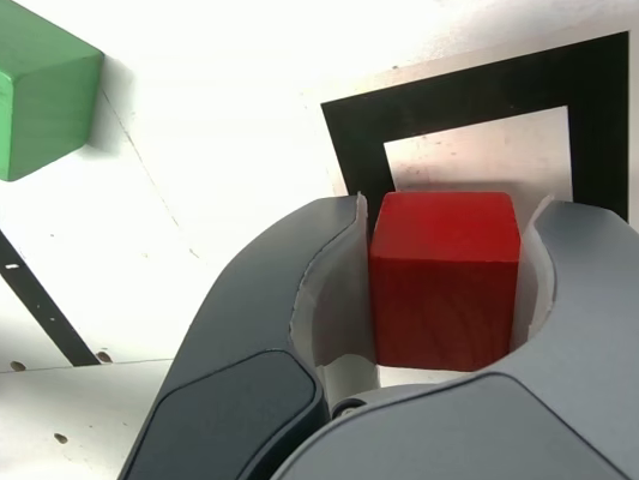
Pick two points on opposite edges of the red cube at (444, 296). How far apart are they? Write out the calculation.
True span ≈ 5.4 cm
Edge pixels: (444, 191), (444, 369)
Span in the image = 369 − 191 = 178 px
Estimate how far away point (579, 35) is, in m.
0.140
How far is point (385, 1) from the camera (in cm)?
14.3
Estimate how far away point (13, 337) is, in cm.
26.1
